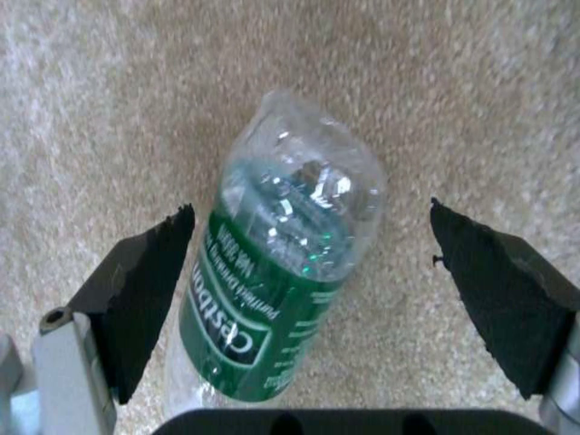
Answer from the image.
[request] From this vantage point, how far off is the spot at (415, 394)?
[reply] 0.165m
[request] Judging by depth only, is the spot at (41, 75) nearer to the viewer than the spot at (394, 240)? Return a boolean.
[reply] False
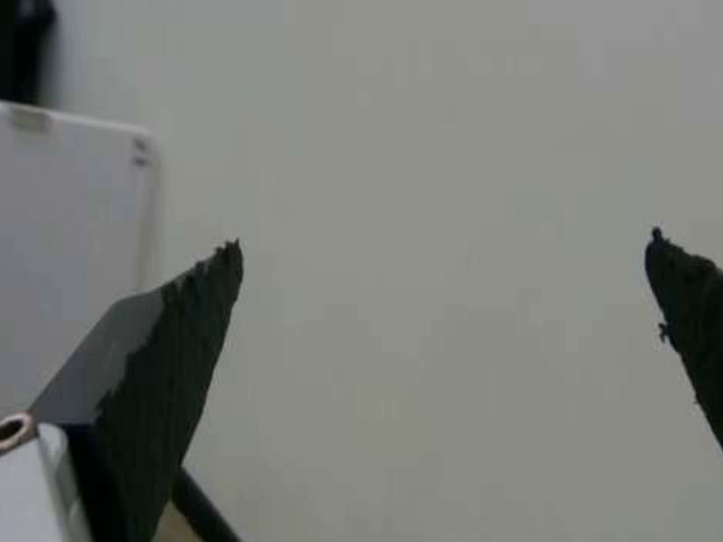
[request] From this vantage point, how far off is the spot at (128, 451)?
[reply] 0.085m
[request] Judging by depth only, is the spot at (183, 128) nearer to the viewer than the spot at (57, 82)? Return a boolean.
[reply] True
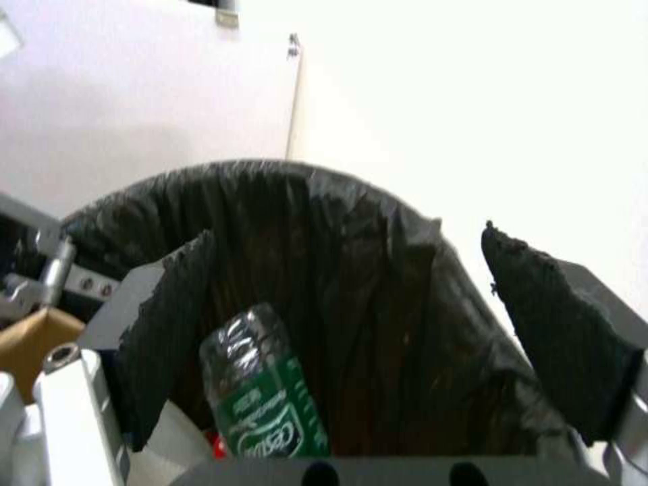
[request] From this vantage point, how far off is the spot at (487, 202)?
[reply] 0.481m
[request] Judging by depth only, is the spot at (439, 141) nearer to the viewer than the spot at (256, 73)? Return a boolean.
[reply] True
